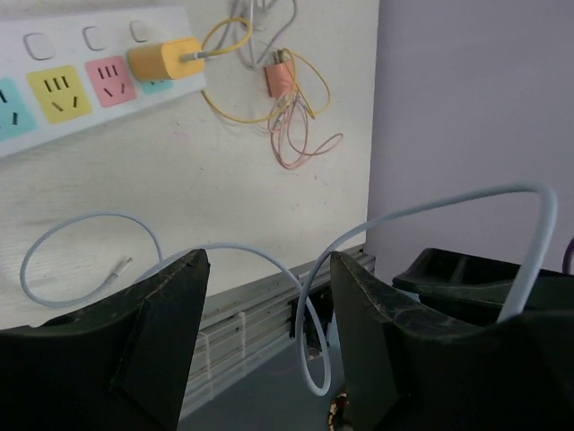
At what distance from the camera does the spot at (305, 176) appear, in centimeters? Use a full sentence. The spot at (305, 176) has a depth from the camera of 59.9 cm.
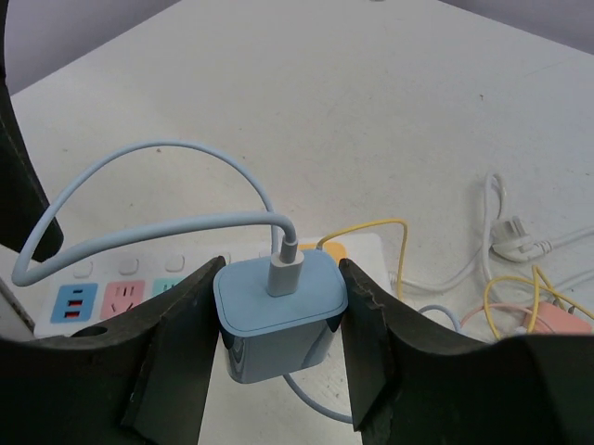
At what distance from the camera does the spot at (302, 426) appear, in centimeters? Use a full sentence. The spot at (302, 426) has a depth from the camera of 27.9 cm.
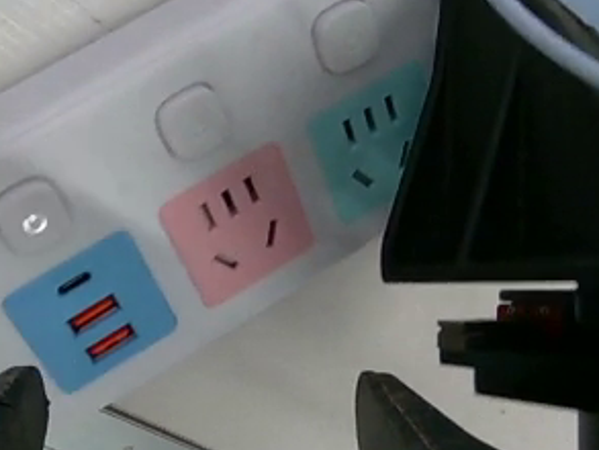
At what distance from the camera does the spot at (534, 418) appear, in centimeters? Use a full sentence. The spot at (534, 418) has a depth from the camera of 35.1 cm.
